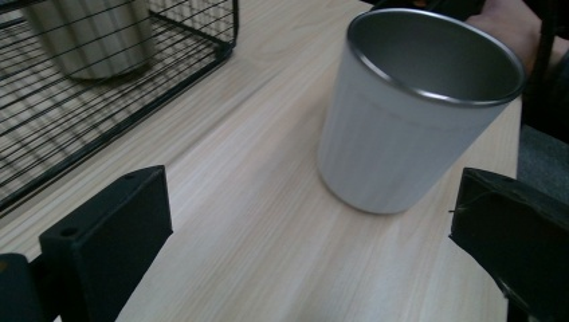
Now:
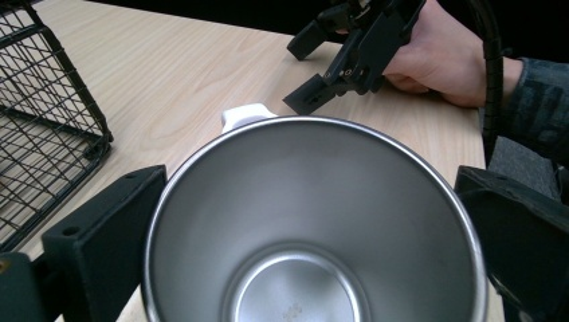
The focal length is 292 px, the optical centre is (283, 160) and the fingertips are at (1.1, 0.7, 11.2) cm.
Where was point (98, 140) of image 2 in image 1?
[224, 44]
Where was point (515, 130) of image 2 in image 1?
[551, 99]
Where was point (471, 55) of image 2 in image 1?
[530, 30]
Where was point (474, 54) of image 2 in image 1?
[532, 29]
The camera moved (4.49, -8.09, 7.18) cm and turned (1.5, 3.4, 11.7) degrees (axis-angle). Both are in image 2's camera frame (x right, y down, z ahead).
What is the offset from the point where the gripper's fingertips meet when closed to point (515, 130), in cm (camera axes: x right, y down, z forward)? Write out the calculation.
Match in image 1: (551, 99)
Lens distortion: small
Without the rotation = (551, 99) rotated by (-1.5, -3.4, -11.7) degrees = (503, 61)
Disparity in y = 61 - 130 = -69 px
Pixels from centre = 61 - 160 = -99 px
Depth = (focal length * move down - pixels from centre * move ahead) / disparity = (292 * (-8.09) - (-99) * 7.18) / (-69) = (-2362.28 - (-710.82)) / (-69) = -1651.46 / (-69) = 23.9 cm
Right of the camera: about 19.3 cm
Down from the camera: about -2.5 cm
Offset = (right, down, depth) - fingertips = (19.3, -2.5, 23.9) - (1.1, 0.7, 11.2) = (18.2, -3.2, 12.7) cm
Would the fingertips close on that exact spot? no
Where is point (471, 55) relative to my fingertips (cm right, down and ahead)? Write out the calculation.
Match in image 1: (530, 30)
Lens distortion: small
Without the rotation = (530, 30) rotated by (-1.5, -3.4, -11.7) degrees = (471, 2)
Disparity in y = 2 - 55 = -53 px
Pixels from centre = 2 - 160 = -158 px
Depth = (focal length * move down - pixels from centre * move ahead) / disparity = (292 * (-8.09) - (-158) * 7.18) / (-53) = (-2362.28 - (-1134.44)) / (-53) = -1227.84 / (-53) = 23.2 cm
Right of the camera: about 15.2 cm
Down from the camera: about -8.4 cm
Offset = (right, down, depth) - fingertips = (15.2, -8.4, 23.2) - (1.1, 0.7, 11.2) = (14.1, -9.1, 12.0) cm
Would the fingertips close on that exact spot? no
